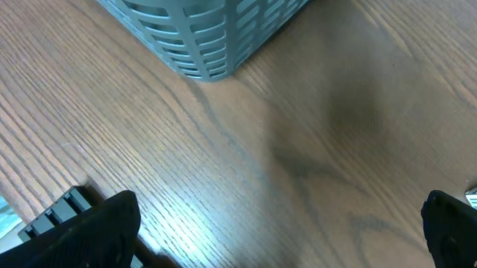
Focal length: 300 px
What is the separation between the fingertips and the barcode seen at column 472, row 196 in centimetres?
~33.8 centimeters
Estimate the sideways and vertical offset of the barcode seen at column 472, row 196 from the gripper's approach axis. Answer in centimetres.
22.5 centimeters right, 17.1 centimeters down
